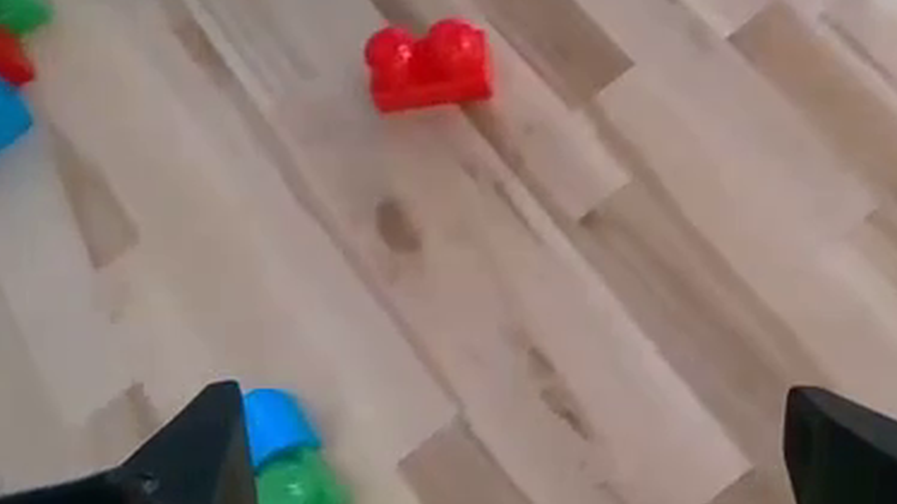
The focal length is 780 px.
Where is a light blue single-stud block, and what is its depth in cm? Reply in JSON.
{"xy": [279, 430], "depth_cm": 35.2}
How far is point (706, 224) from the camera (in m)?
0.383
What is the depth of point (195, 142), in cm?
44.0
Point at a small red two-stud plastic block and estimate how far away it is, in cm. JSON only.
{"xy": [428, 70], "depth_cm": 40.0}
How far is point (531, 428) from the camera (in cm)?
36.8
